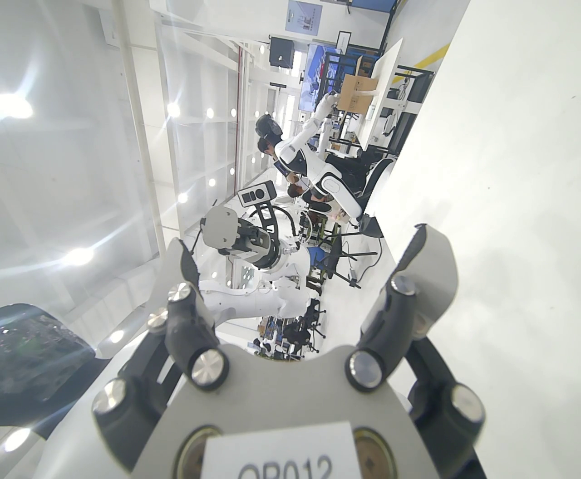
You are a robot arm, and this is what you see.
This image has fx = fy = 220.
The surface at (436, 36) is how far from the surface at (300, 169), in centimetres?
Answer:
~189 cm
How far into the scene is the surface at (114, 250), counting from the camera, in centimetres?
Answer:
~331 cm
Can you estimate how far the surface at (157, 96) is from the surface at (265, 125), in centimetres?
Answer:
~252 cm
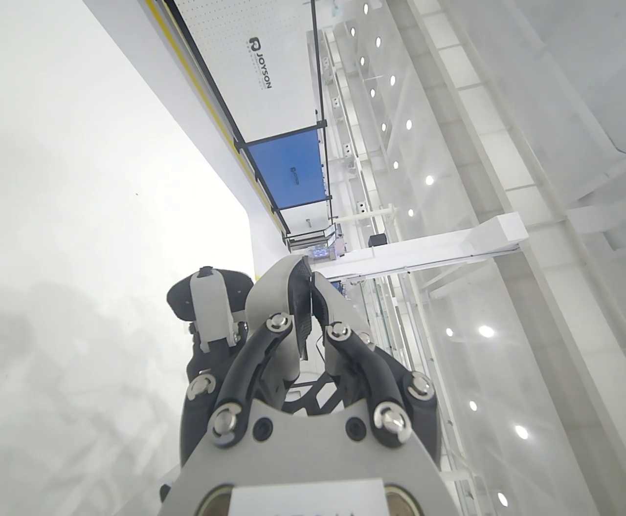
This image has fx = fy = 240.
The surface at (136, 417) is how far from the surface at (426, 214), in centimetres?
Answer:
~502 cm
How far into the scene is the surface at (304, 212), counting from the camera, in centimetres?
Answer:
~380 cm
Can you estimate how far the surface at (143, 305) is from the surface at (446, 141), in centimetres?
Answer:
~469 cm
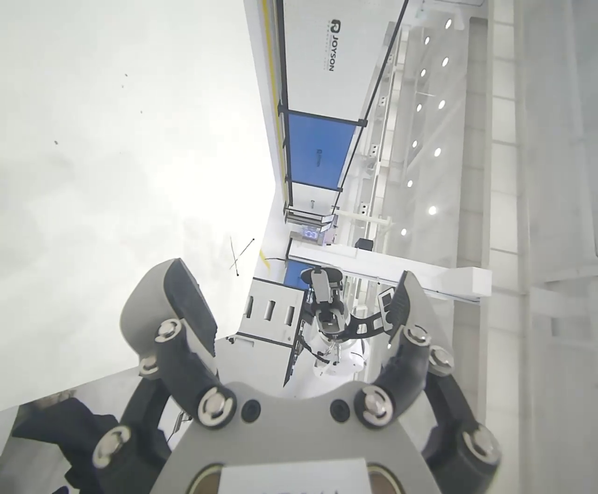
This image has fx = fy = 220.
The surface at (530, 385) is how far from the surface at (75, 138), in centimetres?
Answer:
~468 cm
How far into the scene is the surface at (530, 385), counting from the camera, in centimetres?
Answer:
~279 cm
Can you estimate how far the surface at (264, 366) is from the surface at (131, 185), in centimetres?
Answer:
~129 cm
